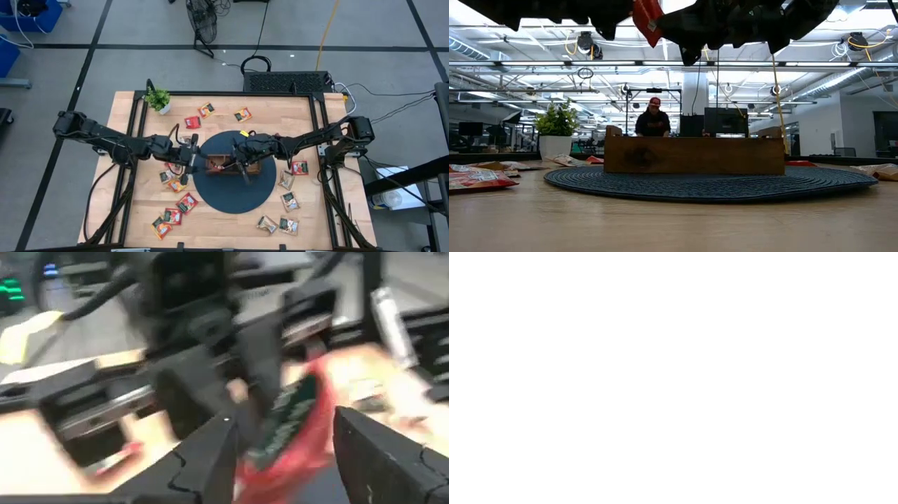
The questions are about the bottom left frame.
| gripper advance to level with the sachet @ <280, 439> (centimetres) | 1.5 |
